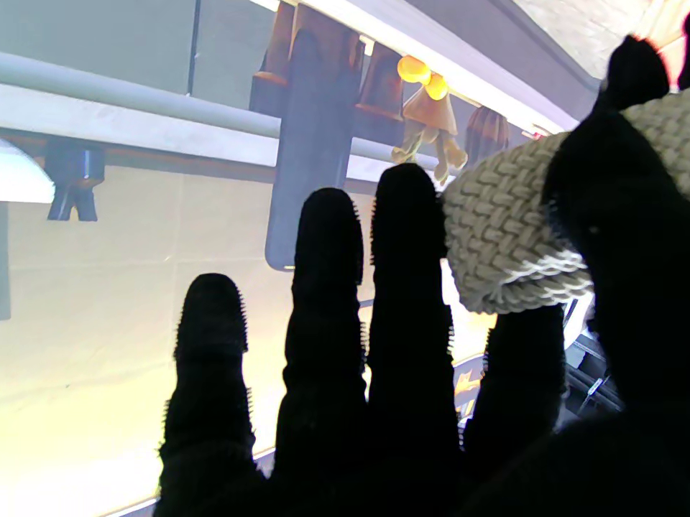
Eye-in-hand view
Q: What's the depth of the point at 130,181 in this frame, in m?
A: around 0.326 m
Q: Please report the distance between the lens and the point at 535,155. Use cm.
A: around 9.0 cm
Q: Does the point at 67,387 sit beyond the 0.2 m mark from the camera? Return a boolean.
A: true
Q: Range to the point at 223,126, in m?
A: around 0.354 m
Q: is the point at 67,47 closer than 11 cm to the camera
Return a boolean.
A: false
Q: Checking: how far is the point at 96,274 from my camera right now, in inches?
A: around 13.2 in
